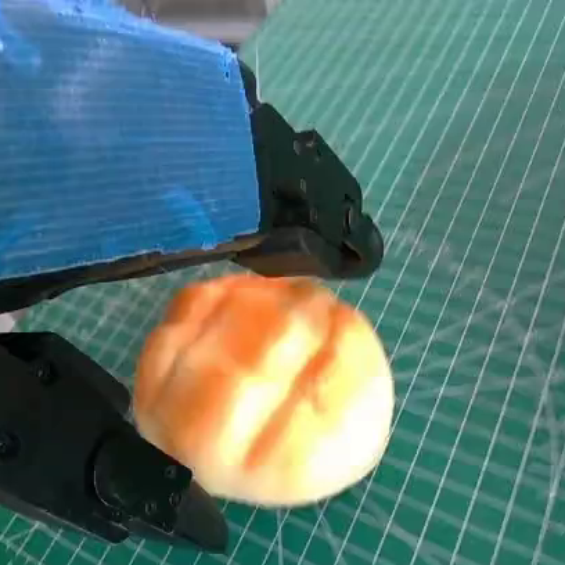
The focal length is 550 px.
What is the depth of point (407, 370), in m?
0.182
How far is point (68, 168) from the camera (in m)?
0.060
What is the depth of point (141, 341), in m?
0.215
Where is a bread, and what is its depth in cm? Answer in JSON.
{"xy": [266, 384], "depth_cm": 14.6}
